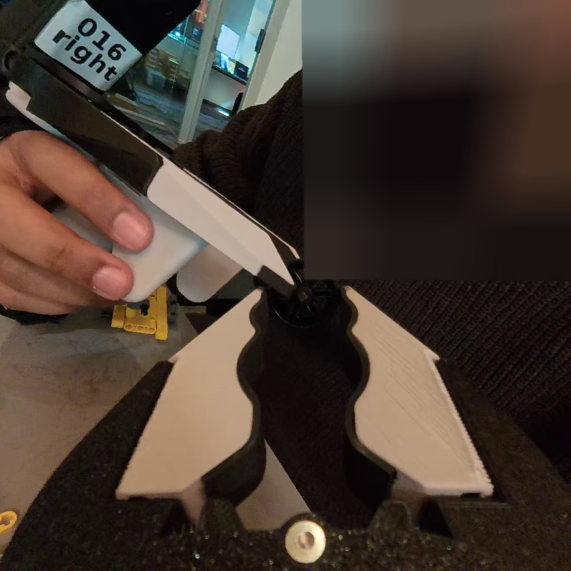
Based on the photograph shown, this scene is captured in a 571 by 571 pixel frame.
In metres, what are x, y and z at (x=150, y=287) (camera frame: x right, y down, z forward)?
(-0.055, 0.003, 0.147)

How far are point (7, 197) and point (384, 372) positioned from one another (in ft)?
0.504

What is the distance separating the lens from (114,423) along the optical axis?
0.075 metres

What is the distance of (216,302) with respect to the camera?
524 millimetres

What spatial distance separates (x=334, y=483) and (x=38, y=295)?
0.250 metres

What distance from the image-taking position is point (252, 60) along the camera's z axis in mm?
5018

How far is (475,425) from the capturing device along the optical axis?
0.069m

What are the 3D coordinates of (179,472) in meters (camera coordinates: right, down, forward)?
(-0.020, 0.037, 0.063)

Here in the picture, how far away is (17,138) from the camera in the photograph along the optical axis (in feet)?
0.482

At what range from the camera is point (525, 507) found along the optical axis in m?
0.053

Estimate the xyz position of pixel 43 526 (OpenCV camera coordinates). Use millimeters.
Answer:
(-40, 41, 55)

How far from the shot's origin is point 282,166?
0.313 m

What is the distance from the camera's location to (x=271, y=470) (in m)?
0.214

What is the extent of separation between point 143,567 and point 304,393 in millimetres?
267

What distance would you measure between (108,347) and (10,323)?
0.059m

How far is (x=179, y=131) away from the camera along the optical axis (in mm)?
3963

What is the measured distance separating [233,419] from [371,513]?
0.264m
